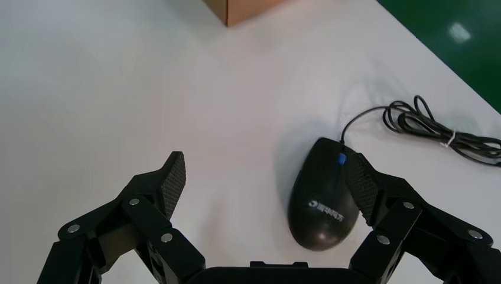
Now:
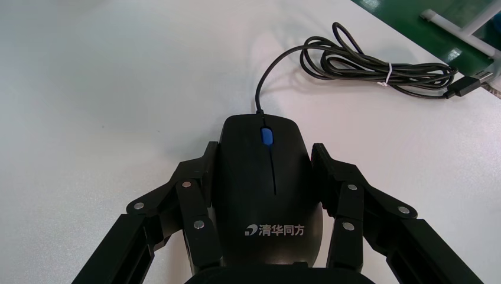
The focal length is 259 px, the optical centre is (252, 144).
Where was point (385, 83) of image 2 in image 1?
[446, 145]
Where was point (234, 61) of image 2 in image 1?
[334, 106]
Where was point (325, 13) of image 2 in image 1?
[409, 78]
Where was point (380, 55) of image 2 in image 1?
[448, 121]
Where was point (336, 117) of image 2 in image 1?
[401, 162]
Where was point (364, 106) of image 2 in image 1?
[425, 158]
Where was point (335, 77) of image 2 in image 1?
[406, 133]
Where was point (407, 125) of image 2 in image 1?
[457, 181]
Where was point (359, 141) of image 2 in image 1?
[415, 184]
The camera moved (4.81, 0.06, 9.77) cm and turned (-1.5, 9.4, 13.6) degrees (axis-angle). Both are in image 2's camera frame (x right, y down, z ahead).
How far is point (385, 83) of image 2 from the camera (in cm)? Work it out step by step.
Match in image 1: (446, 145)
Lens distortion: small
Without the rotation = (446, 145) rotated by (1.5, -9.4, -13.6) degrees = (382, 102)
Disparity in y = 102 - 83 = 19 px
Pixels from centre = 102 - 144 = -42 px
Depth = (focal length * move down - pixels from centre * move ahead) / disparity = (259 * 0.06 - (-42) * 9.77) / 19 = (15.54 - (-410.34)) / 19 = 425.88 / 19 = 22.4 cm
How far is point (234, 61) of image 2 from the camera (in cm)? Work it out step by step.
Match in image 1: (334, 106)
Lens distortion: small
Without the rotation = (334, 106) rotated by (1.5, -9.4, -13.6) degrees = (278, 88)
Disparity in x = 278 - 234 = 44 px
Pixels from centre = 278 - 252 = 26 px
Depth = (focal length * move right - pixels from centre * move ahead) / disparity = (259 * 4.81 - 26 * 9.77) / 44 = (1245.79 - 254.02) / 44 = 991.77 / 44 = 22.5 cm
